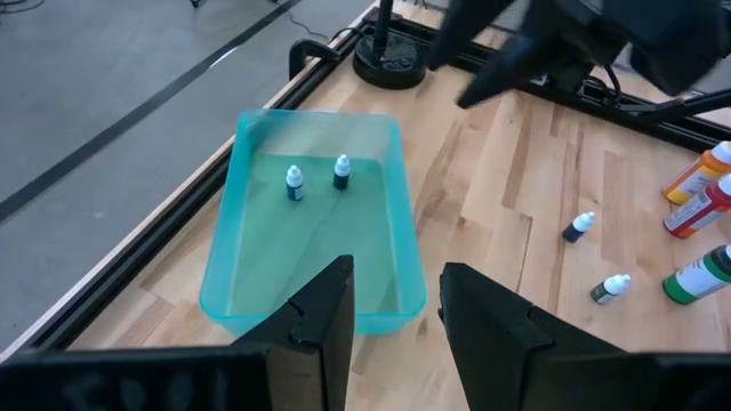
Say whether the arm needs to shift left or right to align with the small bottle at (x=615, y=284).
a) left
b) right
Answer:
b
Quick one: depth of the small bottle at (x=615, y=284)?
a) 15.1 inches
b) 23.8 inches
Answer:
a
Based on the wrist camera, what up or down move of the end effector aligns it with the small bottle at (x=615, y=284)?
a) 5.9 inches down
b) 5.9 inches up
Answer:
a
